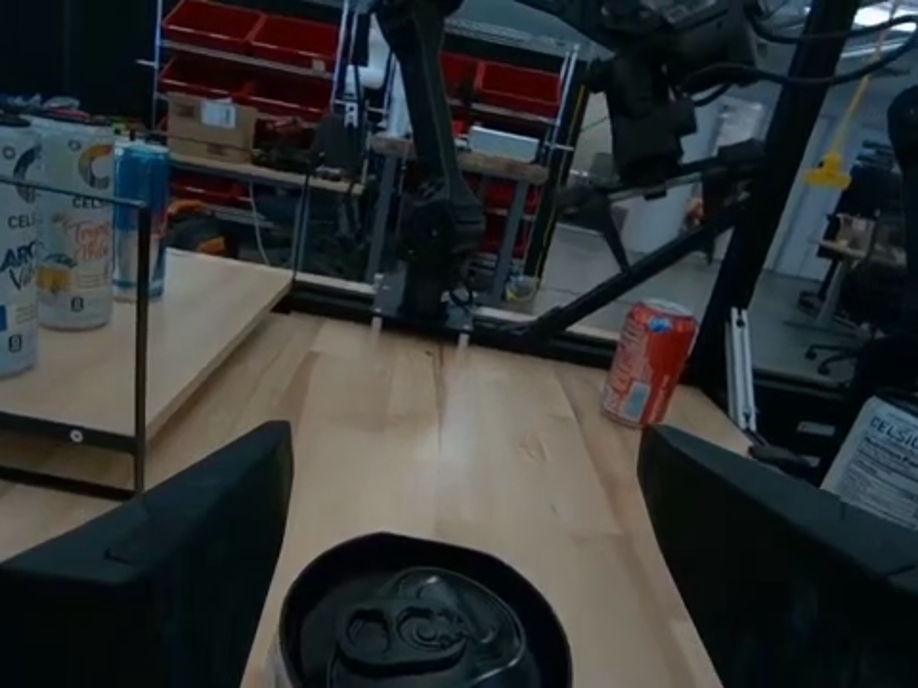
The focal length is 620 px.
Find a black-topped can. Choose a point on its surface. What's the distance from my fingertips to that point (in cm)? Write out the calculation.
Where the fingertips would meet: pixel (482, 458), depth ≈ 11.0 cm
Black-topped can: pixel (404, 616), depth ≈ 11.6 cm
Forward = object depth − fingertip depth = 11.6 − 11.0 = 0.6 cm
Right of the fingertips ≈ -1.4 cm
Down from the fingertips ≈ 3.1 cm
Straight-line distance = √(forward² + right² + down²) = √(0.6² + (-1.4)² + 3.1²) = 3.5 cm
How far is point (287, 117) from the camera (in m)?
3.257
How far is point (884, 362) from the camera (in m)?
0.774
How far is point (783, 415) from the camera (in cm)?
77.7
